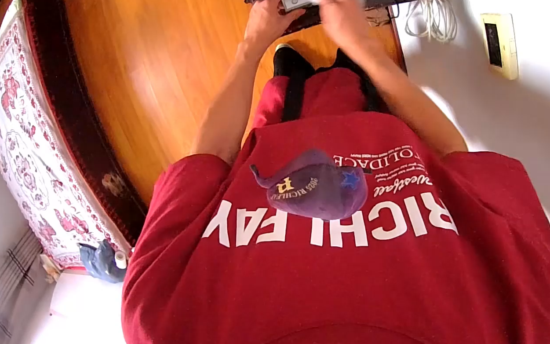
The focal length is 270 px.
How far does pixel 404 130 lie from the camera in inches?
14.06

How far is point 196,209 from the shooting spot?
0.269m

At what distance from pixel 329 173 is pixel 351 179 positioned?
0.083 feet

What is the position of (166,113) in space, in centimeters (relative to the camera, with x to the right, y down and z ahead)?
(-63.0, -31.8, 143.2)

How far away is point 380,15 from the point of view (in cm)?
102.4

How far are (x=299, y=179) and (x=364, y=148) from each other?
4.19 inches

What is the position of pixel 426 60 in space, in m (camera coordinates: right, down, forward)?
(0.518, -0.389, 0.771)

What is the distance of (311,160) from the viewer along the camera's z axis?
1.018 feet

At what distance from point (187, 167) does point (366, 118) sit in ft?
0.893

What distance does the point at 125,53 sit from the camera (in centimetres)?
130.1

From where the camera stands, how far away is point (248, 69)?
0.442 m

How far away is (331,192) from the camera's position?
273 mm

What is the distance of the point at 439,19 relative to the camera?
0.568 meters

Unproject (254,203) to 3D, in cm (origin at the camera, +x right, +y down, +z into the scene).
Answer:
(-2.2, 3.2, 28.1)

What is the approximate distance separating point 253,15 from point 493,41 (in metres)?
0.484

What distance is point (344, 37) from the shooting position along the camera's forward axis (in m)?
0.406
